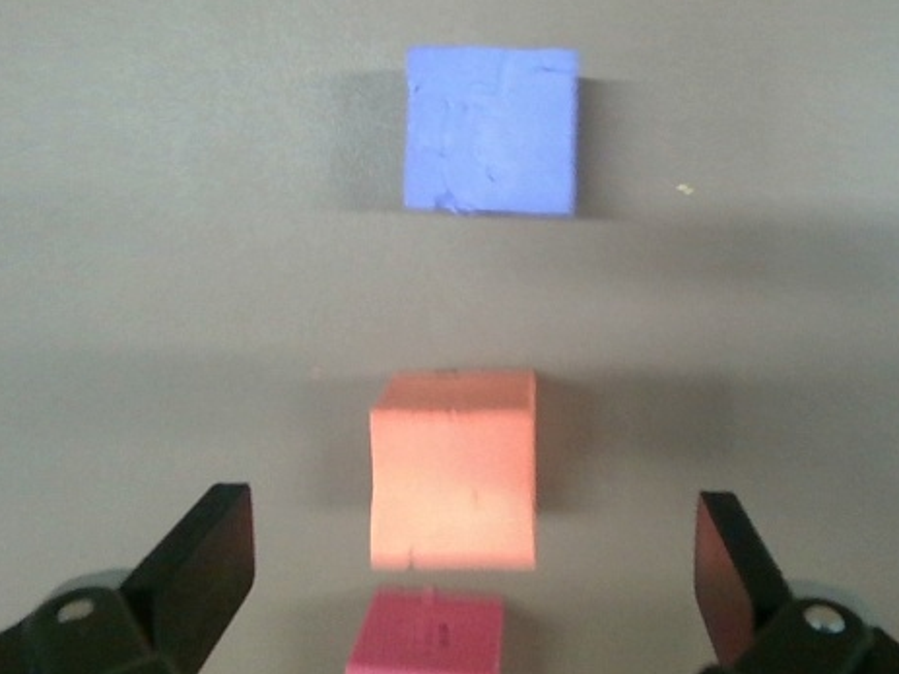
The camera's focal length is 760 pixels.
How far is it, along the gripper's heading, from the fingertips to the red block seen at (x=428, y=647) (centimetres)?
13.8 cm.
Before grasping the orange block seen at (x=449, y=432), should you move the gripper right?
No.
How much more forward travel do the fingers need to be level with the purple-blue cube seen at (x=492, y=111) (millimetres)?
118 mm more.
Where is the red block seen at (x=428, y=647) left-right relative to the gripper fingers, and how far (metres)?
0.029 m to the left.
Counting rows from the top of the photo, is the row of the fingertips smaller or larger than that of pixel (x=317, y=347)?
The row number is larger for the fingertips.
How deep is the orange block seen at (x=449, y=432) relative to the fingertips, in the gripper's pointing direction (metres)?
Roughly 0.118 m.
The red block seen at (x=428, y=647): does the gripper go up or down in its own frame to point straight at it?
It's down in the gripper's frame.
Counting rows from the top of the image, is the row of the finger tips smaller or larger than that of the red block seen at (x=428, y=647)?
The row number is smaller for the finger tips.
